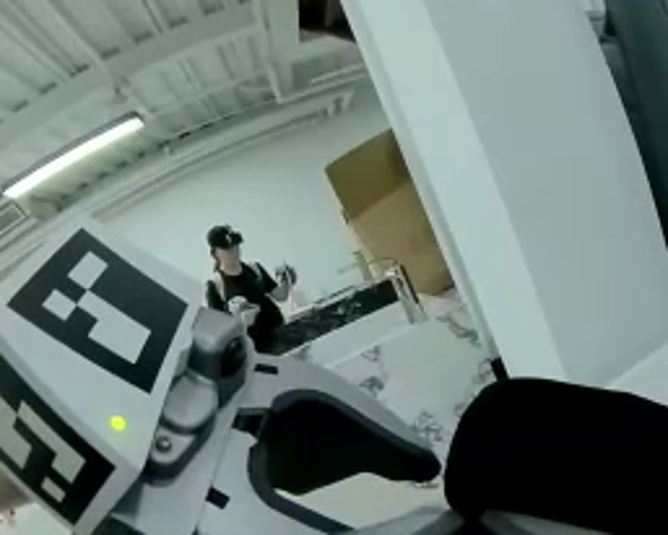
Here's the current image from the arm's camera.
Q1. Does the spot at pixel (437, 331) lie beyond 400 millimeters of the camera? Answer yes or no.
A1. yes

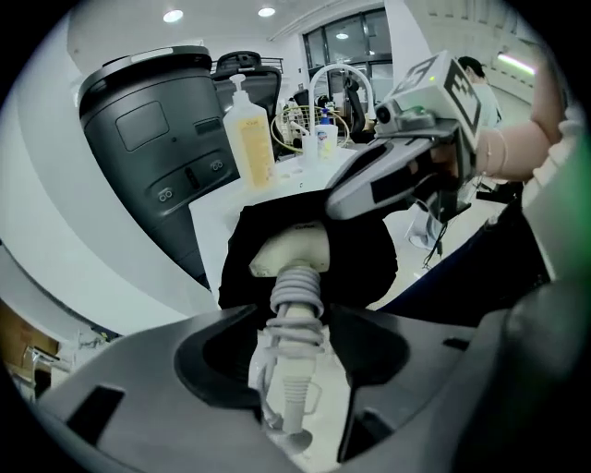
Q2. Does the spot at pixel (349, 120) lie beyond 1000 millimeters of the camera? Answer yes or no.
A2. yes

